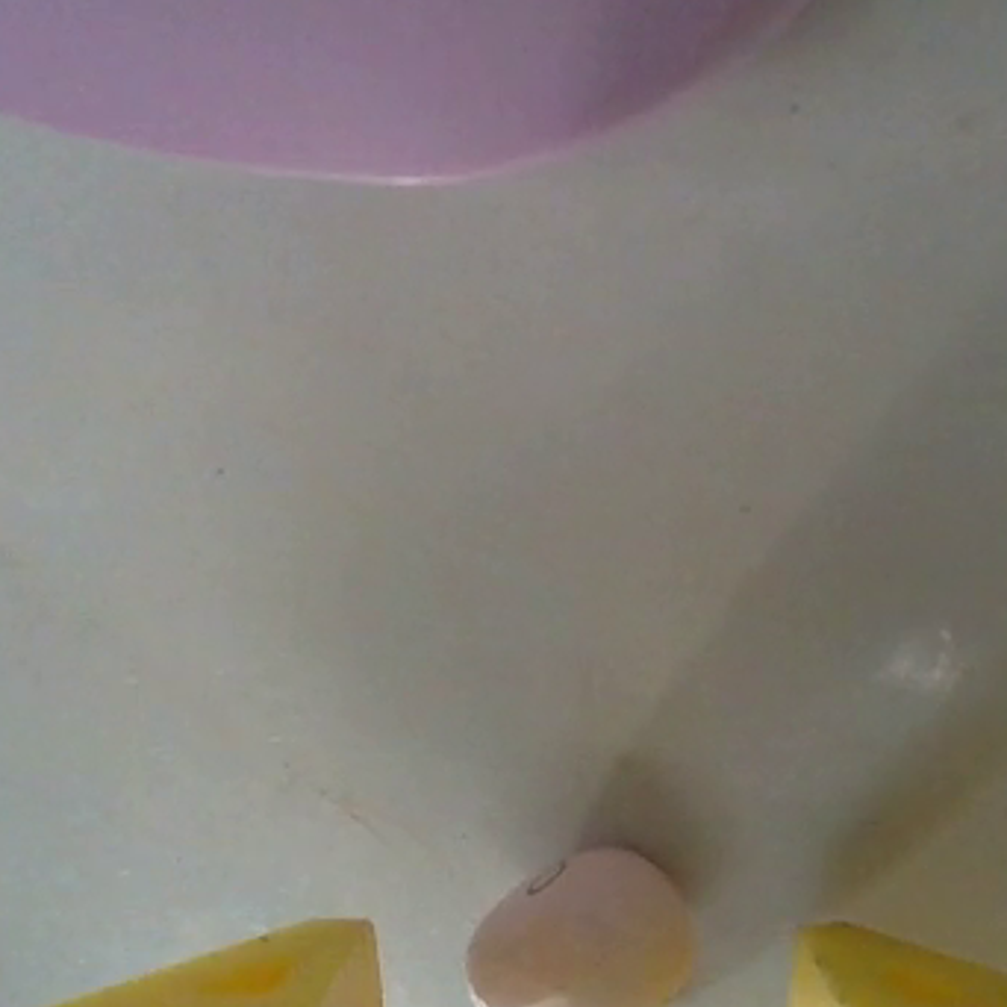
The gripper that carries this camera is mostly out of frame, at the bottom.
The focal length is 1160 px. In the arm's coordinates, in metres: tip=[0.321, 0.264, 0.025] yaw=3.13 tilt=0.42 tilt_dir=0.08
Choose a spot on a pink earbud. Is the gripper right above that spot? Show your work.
Pink earbud: pixel (578, 946)
Where the gripper would land: (585, 976)
Offset right in the image ≈ 0.000 m
Offset up in the image ≈ 0.003 m
Image right, in the arm's axes = (cos(yaw), sin(yaw)) = (cos(3.13), sin(3.13)) = (-1.000, 0.012)
Image up, in the arm's axes = (-sin(yaw), cos(yaw)) = (-0.012, -1.000)
Move = offset right × image right + offset up × image up = 0.000 × (-1.000, 0.012) + 0.003 × (-0.012, -1.000) = (0.000, -0.003) m
New position = tip + move = (0.321, 0.264) + (0.000, -0.003) = (0.321, 0.261) m
Distance to move = √(0.000² + (-0.003)²) = 0.003 m
Lined up (within 0.02 m)? 0.003 < 0.02, so yes
